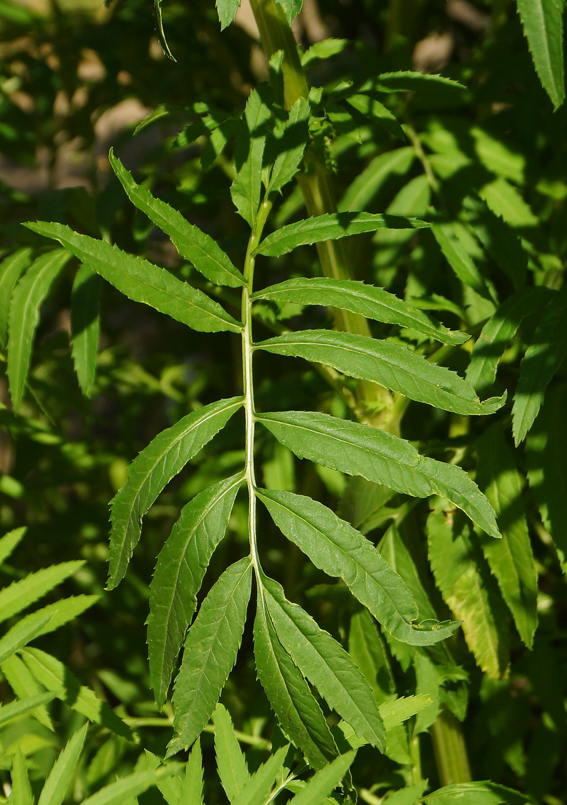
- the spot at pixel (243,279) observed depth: 29 centimetres
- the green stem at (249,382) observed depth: 28 centimetres
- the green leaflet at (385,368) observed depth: 27 centimetres
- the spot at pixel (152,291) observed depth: 27 centimetres
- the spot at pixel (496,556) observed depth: 32 centimetres
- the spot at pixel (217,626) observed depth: 26 centimetres
